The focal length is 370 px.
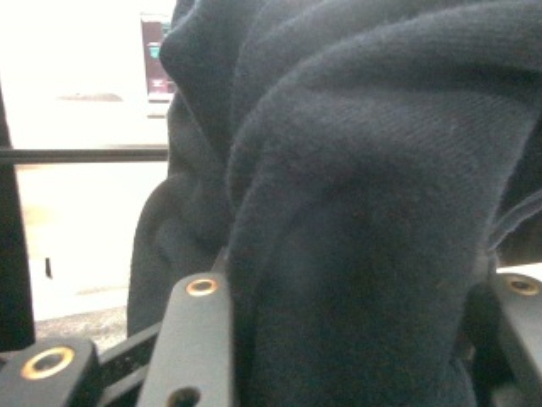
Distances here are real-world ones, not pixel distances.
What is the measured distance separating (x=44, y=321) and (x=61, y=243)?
331 mm

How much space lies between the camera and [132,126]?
4.533ft

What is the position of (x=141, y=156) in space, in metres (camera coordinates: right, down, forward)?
(-0.351, -0.127, 1.040)

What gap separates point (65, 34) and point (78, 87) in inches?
8.61

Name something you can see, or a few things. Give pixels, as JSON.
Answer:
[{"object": "cloth", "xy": [370, 211]}]

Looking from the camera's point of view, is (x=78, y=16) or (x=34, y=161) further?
(x=78, y=16)

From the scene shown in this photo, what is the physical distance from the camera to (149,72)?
64.19 inches

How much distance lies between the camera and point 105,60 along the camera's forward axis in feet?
5.629

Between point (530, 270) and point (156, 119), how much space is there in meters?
1.320

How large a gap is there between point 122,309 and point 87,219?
1.317 feet

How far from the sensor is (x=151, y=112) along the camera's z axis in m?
1.557

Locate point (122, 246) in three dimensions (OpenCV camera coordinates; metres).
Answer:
(-0.581, 0.171, 1.509)

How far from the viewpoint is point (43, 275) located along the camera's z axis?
70.85 inches

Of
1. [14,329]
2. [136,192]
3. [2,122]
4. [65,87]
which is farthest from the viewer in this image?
[65,87]

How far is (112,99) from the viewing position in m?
1.782

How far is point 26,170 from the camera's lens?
4.338ft

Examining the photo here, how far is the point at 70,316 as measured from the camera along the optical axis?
1526 mm

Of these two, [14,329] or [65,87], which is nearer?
[14,329]
